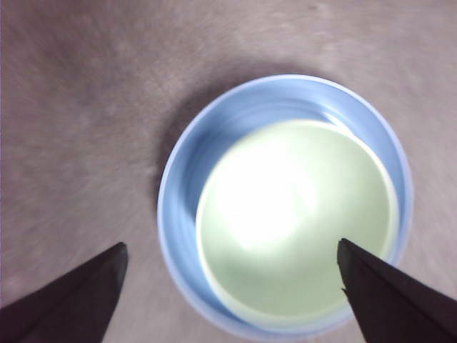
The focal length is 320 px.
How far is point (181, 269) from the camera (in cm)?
24.0
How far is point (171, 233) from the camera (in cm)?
23.9
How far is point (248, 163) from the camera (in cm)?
24.4
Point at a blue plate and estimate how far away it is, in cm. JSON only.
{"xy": [267, 100], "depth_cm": 25.4}
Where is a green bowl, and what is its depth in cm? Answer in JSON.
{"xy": [298, 186], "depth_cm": 26.3}
